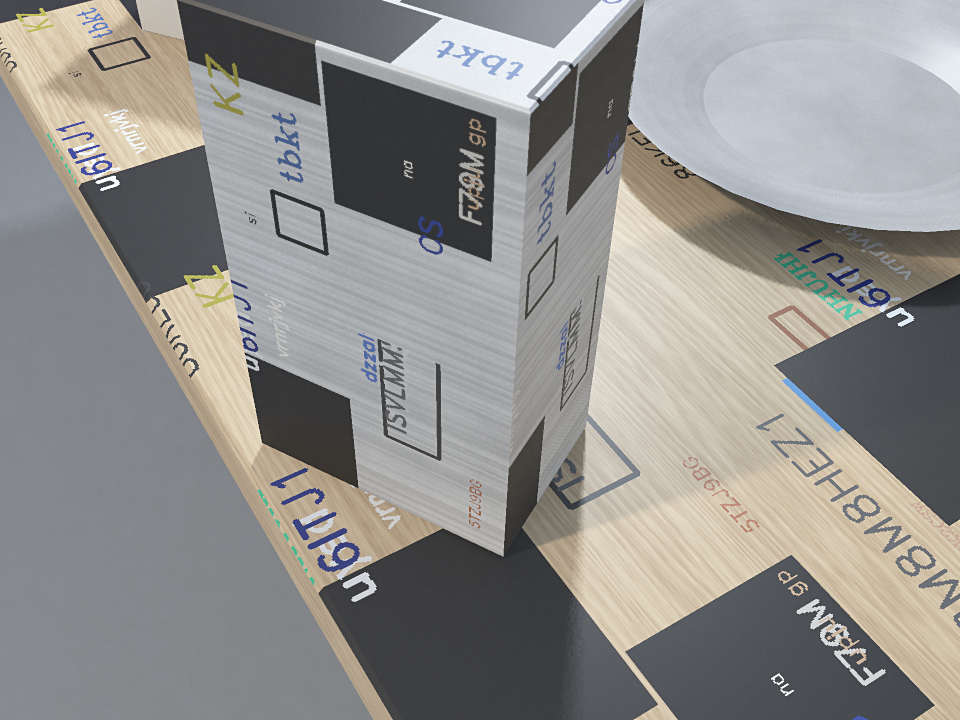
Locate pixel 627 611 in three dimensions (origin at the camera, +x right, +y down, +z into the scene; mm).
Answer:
(46, 78, 344)

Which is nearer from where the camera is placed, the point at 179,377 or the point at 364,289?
the point at 364,289

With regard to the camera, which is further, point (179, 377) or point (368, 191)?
point (179, 377)

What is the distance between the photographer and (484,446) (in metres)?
0.322

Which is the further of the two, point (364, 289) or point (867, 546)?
point (867, 546)

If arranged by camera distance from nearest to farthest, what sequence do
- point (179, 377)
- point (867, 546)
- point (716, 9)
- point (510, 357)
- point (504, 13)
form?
point (504, 13), point (510, 357), point (867, 546), point (179, 377), point (716, 9)

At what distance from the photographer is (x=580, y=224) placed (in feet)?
0.977

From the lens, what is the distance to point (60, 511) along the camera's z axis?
1269 mm

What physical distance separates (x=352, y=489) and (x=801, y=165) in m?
0.262

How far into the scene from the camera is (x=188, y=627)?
3.836 ft

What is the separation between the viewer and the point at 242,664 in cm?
114.1

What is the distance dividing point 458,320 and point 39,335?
1.307m

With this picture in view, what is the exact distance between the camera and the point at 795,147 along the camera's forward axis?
1.672ft

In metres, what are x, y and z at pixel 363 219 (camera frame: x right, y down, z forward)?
(-0.030, -0.036, 0.284)

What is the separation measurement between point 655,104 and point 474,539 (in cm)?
24.9

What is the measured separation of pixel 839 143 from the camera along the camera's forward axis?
0.512 metres

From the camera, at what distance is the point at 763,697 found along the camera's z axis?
32.5 centimetres

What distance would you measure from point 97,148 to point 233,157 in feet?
0.794

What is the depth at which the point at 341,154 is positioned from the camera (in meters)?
0.272

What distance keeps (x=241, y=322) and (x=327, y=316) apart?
0.127ft

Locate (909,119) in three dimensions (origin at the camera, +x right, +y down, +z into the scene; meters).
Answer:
(0.205, -0.115, 0.527)

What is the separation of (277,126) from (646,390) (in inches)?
7.33

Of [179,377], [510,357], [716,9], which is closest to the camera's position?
[510,357]
